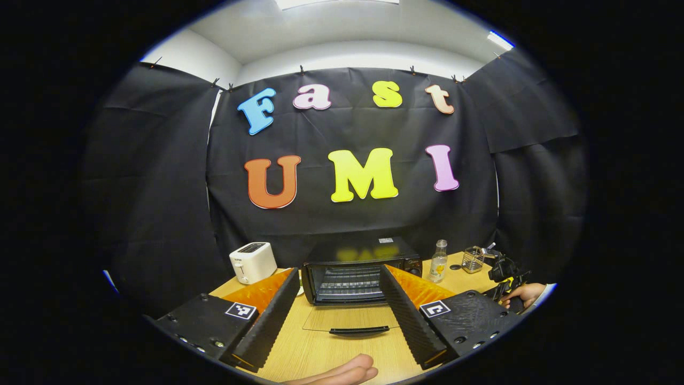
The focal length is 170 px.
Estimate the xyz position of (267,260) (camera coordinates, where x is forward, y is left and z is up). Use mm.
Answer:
(641, 313, -316)

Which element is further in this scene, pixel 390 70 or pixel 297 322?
pixel 390 70

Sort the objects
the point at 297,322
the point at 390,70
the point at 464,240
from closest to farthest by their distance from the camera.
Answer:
the point at 297,322 → the point at 464,240 → the point at 390,70

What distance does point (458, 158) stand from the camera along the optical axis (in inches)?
30.74

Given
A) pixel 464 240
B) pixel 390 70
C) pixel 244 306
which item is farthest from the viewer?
pixel 390 70

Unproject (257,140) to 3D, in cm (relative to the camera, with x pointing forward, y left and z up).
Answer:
(80.9, 44.8, 34.1)

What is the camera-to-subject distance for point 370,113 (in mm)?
845

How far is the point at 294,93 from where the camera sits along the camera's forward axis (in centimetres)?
82.5

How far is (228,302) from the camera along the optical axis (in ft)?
0.20

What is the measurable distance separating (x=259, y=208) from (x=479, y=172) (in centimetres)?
125.0

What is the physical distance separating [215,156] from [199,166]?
0.407 ft

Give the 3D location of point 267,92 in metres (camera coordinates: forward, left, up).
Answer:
(0.808, 0.453, 0.730)

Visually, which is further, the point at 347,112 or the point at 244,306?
the point at 347,112

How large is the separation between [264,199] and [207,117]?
2.291 feet

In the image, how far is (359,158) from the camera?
838mm

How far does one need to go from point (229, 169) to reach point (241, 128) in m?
0.29

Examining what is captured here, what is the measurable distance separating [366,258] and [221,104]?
4.156 ft

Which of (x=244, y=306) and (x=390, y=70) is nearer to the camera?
(x=244, y=306)

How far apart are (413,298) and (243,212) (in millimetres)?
892

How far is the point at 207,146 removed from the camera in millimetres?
720

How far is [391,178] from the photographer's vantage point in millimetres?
821

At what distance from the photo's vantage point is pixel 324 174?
0.82m

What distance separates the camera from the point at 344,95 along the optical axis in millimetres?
842
